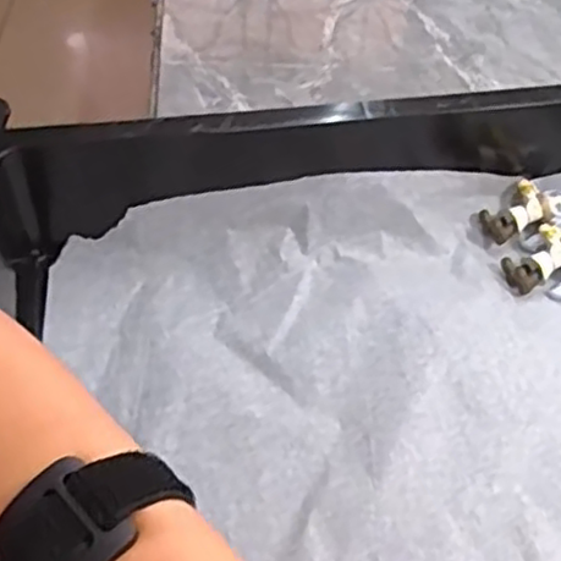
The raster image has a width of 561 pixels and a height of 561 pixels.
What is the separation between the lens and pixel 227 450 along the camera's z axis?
1.348 ft

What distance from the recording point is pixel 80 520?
0.747ft

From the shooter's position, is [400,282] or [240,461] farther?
[400,282]

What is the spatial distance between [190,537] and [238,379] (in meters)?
0.210

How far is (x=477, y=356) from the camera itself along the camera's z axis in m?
0.429

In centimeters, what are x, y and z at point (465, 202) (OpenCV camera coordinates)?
(12.1, -5.2, 50.3)

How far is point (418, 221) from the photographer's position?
1.589ft

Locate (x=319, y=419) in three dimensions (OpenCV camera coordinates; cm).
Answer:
(2.2, 7.3, 42.6)

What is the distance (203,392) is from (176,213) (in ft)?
0.373

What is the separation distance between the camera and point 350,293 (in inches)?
18.07

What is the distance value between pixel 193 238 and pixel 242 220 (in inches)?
1.28

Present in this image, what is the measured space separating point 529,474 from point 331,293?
145 mm

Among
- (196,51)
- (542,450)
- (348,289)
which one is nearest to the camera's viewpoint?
(542,450)

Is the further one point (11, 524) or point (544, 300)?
point (544, 300)

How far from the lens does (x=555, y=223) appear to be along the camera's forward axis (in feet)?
1.609

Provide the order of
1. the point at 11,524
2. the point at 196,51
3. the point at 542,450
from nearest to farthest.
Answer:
the point at 11,524 → the point at 542,450 → the point at 196,51

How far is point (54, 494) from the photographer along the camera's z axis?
0.766 ft

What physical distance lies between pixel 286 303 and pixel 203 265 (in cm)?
6.2

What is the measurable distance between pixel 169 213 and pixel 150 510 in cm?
26.8

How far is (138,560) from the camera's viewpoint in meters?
0.219

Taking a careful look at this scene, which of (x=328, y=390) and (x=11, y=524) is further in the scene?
(x=328, y=390)

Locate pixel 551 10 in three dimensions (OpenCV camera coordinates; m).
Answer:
(0.249, -0.247, 0.681)

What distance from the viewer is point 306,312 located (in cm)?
45.6
